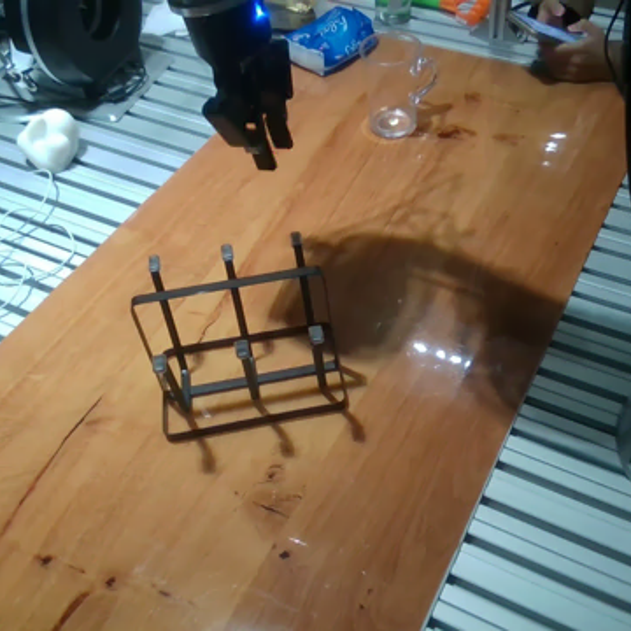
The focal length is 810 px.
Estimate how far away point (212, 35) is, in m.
0.719
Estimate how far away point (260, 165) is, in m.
0.819
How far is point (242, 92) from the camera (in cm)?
76.0
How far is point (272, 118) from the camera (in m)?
0.836
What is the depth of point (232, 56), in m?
0.731
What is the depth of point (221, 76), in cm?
74.7
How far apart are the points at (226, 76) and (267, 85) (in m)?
0.062
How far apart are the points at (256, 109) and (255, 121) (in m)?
0.013
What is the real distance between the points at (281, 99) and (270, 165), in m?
0.068
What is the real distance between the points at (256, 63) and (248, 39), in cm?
5.1
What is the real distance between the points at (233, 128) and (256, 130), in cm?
3.5
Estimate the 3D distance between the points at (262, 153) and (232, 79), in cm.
8.7
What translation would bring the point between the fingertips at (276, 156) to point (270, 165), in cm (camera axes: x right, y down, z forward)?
-0.2, 1.4, -2.4
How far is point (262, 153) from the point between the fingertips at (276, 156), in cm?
3.8
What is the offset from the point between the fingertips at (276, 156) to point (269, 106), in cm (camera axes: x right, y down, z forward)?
-0.5, -4.9, -1.6
